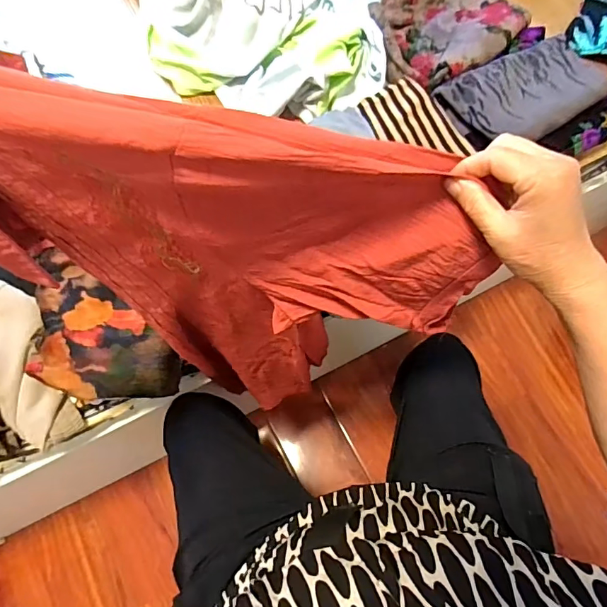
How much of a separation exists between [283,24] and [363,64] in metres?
0.160

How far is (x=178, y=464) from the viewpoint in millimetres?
642

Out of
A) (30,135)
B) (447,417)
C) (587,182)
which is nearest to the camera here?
(30,135)

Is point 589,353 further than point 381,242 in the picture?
No

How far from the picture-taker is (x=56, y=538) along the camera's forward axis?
3.311 feet

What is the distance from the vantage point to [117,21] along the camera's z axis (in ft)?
3.331

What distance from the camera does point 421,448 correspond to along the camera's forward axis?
0.620 metres

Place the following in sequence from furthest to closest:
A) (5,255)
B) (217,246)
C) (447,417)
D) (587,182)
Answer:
(587,182)
(447,417)
(217,246)
(5,255)

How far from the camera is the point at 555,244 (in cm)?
32.2

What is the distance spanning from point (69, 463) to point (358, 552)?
3.080 ft

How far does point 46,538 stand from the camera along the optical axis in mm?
1010

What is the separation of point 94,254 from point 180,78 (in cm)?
65.9

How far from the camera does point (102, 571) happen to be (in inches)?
38.24

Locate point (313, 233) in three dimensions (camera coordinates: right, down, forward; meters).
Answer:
(0.009, -0.054, 0.403)

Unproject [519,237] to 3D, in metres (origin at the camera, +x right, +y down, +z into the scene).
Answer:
(0.152, -0.043, 0.331)

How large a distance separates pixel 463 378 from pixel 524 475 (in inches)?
6.21

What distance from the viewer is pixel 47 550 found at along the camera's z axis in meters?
0.999

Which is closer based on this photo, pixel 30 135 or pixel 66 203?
pixel 30 135

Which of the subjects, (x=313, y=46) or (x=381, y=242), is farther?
(x=313, y=46)

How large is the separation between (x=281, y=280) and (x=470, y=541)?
0.878 feet

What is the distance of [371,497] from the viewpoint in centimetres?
45.4

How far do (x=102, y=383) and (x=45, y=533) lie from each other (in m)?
0.624

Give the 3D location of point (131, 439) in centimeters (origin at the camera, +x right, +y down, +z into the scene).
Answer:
(-40.3, 33.0, 108.2)
